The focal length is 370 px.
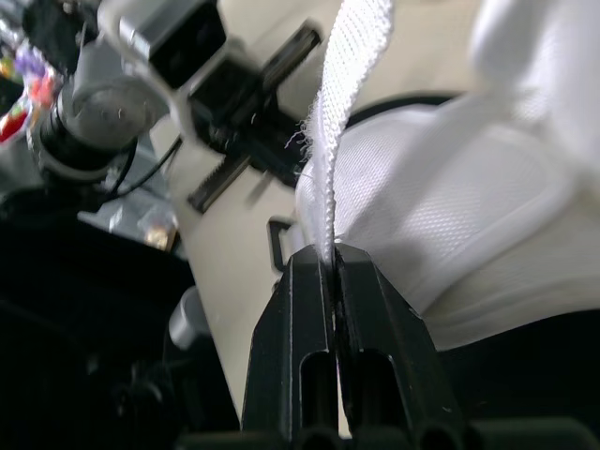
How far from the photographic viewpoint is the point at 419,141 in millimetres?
125

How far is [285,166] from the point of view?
0.191m

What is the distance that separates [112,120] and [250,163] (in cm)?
11.9

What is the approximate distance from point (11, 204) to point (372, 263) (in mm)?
345

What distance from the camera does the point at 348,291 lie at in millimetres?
72

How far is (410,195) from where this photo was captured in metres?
0.116

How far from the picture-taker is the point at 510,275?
98 mm

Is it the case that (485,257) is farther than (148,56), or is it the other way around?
(148,56)

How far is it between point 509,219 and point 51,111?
12.17 inches

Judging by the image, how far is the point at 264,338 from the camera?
66 millimetres

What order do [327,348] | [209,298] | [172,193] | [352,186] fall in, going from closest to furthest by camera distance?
[327,348] < [352,186] < [209,298] < [172,193]

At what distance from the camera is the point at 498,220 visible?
102mm

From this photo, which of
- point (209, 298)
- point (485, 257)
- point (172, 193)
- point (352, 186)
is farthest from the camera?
point (172, 193)

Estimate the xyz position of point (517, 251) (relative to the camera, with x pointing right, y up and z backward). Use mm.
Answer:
(59, -7, -99)

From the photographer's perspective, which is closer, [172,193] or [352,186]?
[352,186]

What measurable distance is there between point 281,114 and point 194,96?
4.8 cm

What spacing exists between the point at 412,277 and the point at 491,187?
0.038 m

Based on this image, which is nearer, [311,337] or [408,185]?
[311,337]

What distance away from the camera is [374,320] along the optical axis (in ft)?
0.216

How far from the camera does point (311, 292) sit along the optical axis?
0.237 feet

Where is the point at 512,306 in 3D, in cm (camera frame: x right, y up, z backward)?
(5.6, -2.2, -9.7)

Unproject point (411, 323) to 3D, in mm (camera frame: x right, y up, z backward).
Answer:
(20, -18, -67)

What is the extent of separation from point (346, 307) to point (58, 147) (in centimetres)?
29.5
